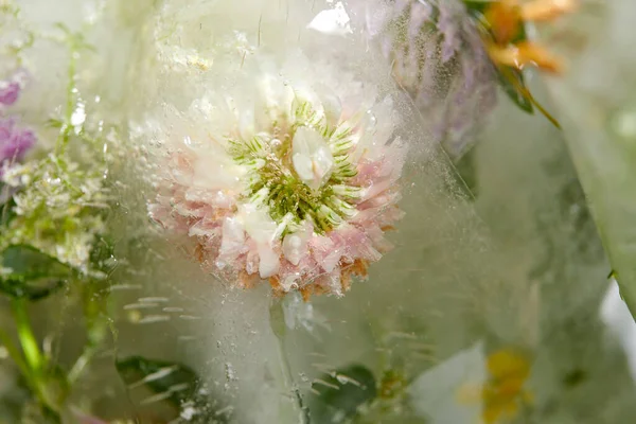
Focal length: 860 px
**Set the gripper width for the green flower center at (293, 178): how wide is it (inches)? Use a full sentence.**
The green flower center at (293, 178) has a width of 0.5 in.

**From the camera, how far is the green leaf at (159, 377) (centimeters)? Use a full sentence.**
The green leaf at (159, 377) appears at a camera distance of 8.2 cm.

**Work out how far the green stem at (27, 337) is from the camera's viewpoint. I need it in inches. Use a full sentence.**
The z-distance from the camera to the green stem at (27, 337) is 3.5 in.

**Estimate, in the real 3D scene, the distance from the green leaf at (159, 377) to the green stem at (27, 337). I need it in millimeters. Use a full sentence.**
Between the green leaf at (159, 377) and the green stem at (27, 337), the distance is 16 mm.

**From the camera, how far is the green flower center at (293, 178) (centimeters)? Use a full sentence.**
The camera is separated from the green flower center at (293, 178) by 7.2 cm.

